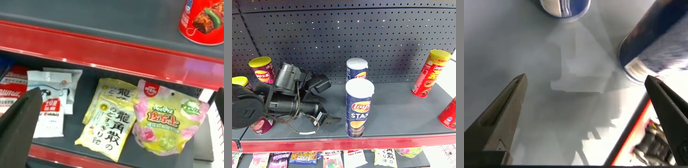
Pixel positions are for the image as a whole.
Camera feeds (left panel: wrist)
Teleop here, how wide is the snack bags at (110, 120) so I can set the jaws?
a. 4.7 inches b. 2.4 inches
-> a
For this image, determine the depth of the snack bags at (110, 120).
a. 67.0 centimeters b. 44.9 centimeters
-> a
